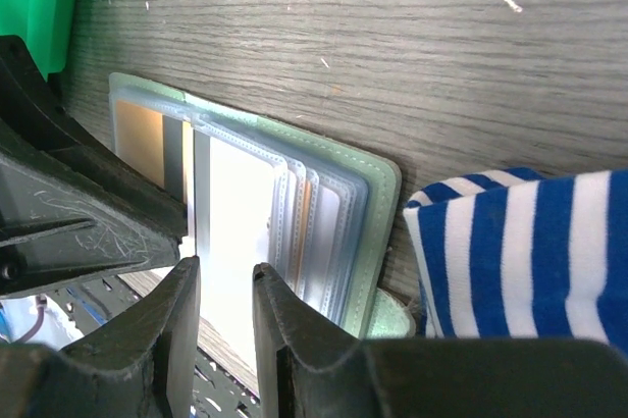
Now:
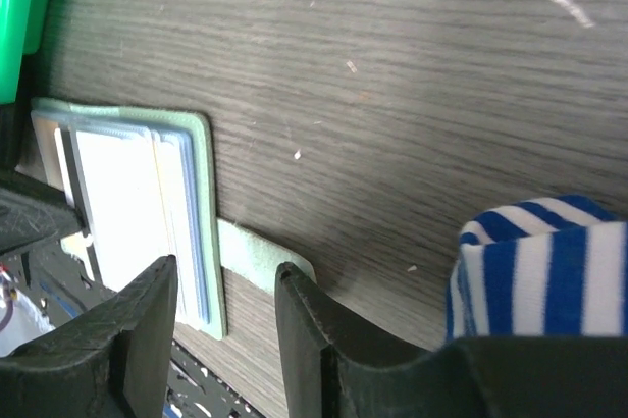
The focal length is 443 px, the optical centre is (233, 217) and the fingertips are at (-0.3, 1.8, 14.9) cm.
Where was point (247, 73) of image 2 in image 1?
[237, 75]
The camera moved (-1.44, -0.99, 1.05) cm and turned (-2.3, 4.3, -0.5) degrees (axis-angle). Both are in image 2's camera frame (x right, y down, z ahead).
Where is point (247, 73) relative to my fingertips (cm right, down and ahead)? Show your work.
Same point in image 1: (237, 75)
Lens distortion: small
Corrected for the turn = (237, 75) rotated by (2.3, -4.3, 0.5) degrees = (205, 55)
Shift in x = 205 − 247 = -42 px
Pixels from centre = 205 − 233 = -28 px
Depth = (focal length × move right − pixels from centre × move ahead) / shift = (443 × (-1.44) − (-28) × 1.05) / (-42) = (-637.92 − (-29.4)) / (-42) = -608.52 / (-42) = 14.5 cm
Right of the camera = (x − centre x) × depth / focal length = (247 − 233) × 14.5 / 443 = 0.5 cm
Down from the camera = (y − centre y) × depth / focal length = (73 − 217) × 14.5 / 443 = -4.7 cm
From the fingertips = (right, down, depth) − fingertips = (0.5, -4.7, 14.5) − (-0.3, 1.8, 14.9) = (0.8, -6.5, -0.4) cm
Between the fingers? no
